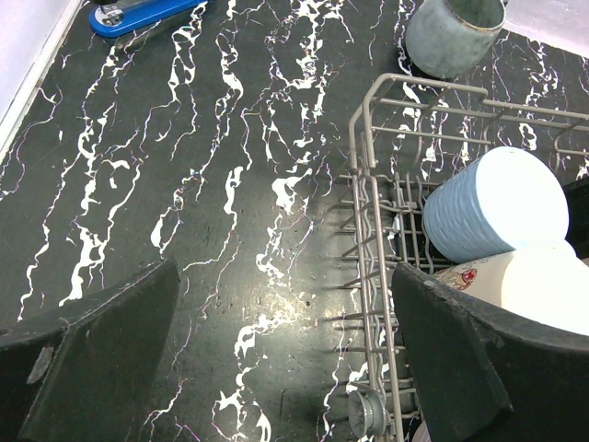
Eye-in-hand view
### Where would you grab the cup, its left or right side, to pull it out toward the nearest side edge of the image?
Right

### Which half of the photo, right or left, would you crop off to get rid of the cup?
Right

